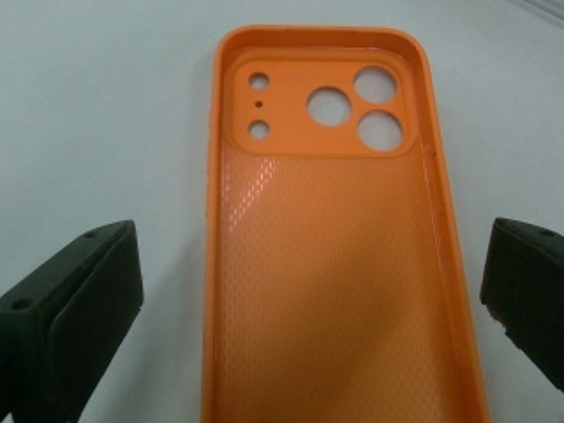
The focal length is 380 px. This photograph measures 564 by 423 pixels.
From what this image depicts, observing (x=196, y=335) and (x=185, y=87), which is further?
(x=185, y=87)

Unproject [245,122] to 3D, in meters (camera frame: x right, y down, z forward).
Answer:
(-0.013, -0.031, 0.134)

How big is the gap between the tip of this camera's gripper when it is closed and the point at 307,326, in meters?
0.027

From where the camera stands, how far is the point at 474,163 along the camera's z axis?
0.454 ft

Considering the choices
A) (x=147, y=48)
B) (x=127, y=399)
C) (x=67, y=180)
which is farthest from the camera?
(x=147, y=48)

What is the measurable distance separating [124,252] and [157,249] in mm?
39

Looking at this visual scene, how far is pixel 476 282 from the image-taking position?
123 mm

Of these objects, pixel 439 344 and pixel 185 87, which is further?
pixel 185 87

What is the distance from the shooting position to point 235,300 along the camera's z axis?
11.5 centimetres

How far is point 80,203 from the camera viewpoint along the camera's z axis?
0.123m

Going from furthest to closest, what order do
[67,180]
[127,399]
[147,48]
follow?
[147,48], [67,180], [127,399]

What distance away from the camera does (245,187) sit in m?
0.127

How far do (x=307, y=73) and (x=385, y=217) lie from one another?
6.0 cm

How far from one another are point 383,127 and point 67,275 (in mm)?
114

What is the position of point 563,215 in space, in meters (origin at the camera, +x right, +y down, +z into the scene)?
(0.097, 0.002, 0.134)

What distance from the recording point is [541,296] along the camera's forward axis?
0.246 ft

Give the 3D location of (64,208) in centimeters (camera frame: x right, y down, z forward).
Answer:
(-7.1, -0.1, 12.2)

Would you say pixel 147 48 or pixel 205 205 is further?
pixel 147 48

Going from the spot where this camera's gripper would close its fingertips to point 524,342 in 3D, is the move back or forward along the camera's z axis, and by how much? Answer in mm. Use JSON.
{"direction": "back", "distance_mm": 33}

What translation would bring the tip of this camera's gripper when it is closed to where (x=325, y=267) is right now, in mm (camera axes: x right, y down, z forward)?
(6, 10, 7)

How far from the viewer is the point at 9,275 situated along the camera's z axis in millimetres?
114

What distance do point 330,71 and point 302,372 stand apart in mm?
105

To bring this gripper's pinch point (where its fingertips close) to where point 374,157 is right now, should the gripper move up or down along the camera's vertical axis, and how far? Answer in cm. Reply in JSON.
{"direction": "up", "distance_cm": 2.6}

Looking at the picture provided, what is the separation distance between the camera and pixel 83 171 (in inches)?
5.00

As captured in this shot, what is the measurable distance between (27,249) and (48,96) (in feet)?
0.188

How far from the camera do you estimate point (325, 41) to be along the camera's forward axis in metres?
0.142
